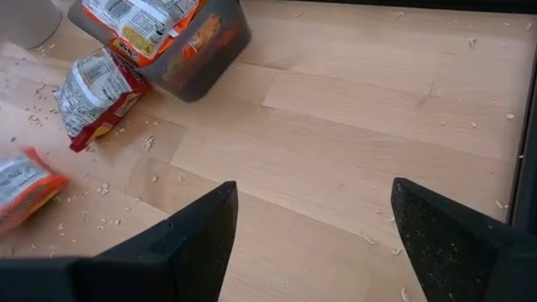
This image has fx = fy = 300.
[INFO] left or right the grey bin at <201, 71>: left
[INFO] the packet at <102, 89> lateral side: left
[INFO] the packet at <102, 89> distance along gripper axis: 0.26m
